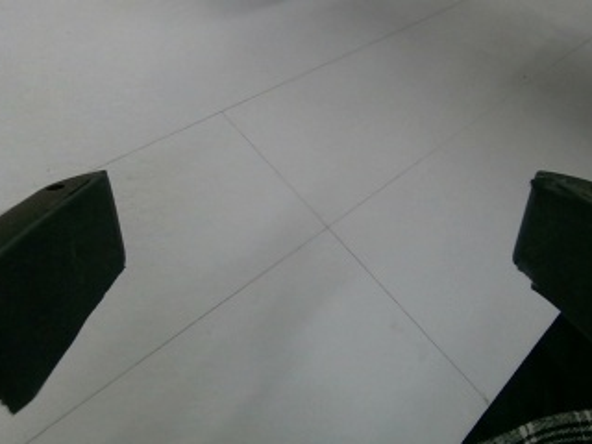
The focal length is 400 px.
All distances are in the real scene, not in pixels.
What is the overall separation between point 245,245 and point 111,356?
0.241ft

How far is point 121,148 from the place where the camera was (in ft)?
0.68

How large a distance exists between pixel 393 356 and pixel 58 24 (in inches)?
10.58

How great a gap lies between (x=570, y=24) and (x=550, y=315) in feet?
0.95

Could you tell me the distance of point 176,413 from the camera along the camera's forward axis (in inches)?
5.99

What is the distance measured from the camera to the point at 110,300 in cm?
16.8

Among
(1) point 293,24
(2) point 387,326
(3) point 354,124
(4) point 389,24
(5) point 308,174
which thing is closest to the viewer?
(2) point 387,326

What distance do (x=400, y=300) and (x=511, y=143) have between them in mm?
147

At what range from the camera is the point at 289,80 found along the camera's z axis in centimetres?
25.6

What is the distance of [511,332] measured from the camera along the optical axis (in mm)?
198

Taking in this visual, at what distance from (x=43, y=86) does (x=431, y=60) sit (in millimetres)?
254

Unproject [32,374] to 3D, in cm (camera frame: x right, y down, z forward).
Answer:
(-4.3, 2.5, 6.4)

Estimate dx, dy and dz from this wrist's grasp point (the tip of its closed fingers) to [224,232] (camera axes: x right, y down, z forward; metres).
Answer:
(-0.038, 0.009, 0.087)

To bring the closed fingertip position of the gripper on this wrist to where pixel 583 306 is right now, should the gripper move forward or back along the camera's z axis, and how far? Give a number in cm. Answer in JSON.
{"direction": "back", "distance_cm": 3.3}

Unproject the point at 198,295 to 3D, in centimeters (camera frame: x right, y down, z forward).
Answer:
(-4.3, 3.2, 17.7)

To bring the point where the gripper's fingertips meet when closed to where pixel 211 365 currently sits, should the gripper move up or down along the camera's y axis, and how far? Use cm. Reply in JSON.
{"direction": "down", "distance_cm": 6.3}

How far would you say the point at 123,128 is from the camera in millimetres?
213

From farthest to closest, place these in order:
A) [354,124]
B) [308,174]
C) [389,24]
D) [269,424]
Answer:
1. [389,24]
2. [354,124]
3. [308,174]
4. [269,424]

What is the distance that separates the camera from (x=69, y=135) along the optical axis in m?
0.20

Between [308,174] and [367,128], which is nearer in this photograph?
[308,174]

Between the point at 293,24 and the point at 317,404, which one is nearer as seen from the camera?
the point at 317,404

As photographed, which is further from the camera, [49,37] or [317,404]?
[49,37]

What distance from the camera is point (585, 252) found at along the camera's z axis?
0.240 ft

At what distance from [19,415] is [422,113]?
261mm

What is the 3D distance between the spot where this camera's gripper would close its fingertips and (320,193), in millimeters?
110

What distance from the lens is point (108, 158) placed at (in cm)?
20.2

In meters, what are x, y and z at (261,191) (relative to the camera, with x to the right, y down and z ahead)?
(-0.018, -0.016, 0.210)
